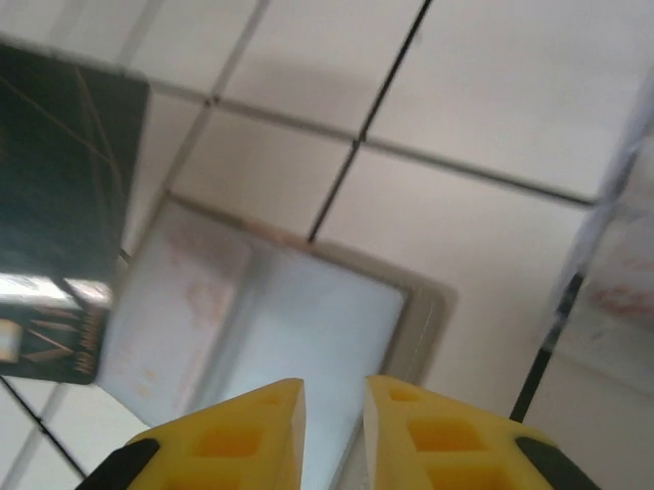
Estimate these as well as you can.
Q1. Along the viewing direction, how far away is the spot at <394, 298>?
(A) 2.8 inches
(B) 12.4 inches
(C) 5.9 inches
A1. C

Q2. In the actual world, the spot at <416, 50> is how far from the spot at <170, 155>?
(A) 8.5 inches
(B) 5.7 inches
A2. B

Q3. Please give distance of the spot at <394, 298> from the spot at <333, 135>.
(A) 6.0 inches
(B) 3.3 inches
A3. B

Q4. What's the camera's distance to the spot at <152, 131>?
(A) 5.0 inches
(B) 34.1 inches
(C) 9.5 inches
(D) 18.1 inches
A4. C

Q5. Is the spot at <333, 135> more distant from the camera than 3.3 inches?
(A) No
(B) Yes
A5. B

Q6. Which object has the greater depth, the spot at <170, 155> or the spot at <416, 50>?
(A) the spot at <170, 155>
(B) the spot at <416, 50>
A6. A

